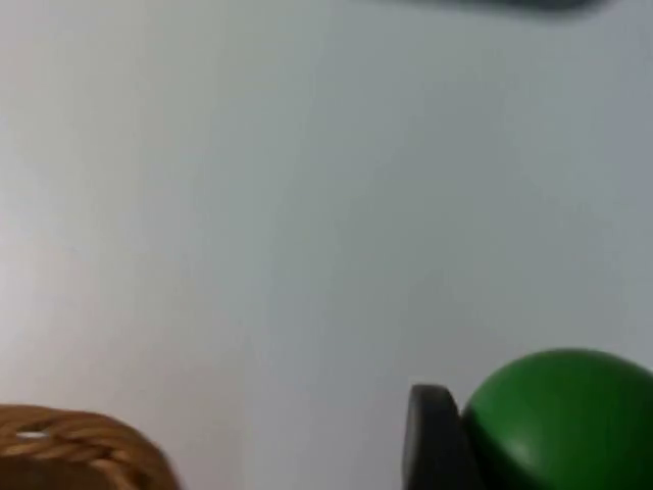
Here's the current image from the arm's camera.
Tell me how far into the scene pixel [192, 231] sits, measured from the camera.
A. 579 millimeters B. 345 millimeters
B
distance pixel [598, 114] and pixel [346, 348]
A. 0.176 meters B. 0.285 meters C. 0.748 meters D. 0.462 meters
A
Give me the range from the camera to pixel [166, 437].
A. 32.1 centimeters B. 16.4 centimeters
A
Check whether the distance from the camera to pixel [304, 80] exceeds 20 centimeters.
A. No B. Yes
B
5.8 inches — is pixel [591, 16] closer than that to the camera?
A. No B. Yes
A
